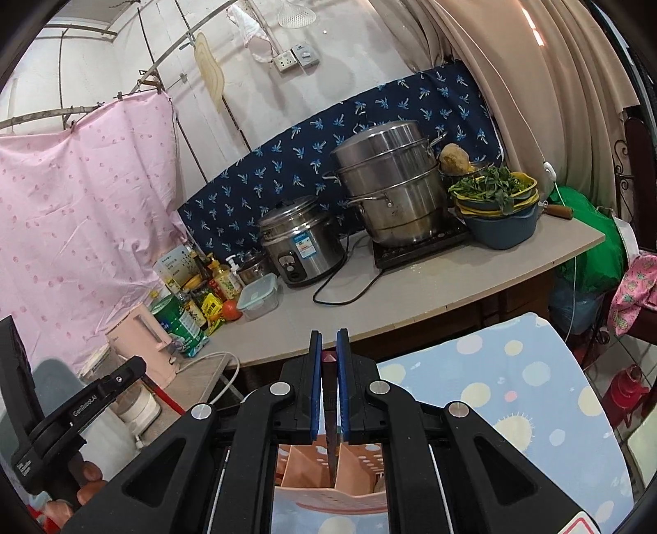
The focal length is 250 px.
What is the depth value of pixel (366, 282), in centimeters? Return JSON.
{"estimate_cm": 70.8}
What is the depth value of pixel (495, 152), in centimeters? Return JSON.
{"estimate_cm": 69.8}
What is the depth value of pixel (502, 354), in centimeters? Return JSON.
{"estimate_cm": 33.8}
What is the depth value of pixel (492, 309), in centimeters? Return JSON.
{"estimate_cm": 61.8}
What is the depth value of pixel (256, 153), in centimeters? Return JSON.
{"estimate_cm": 92.8}
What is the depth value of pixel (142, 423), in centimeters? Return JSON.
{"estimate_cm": 44.1}
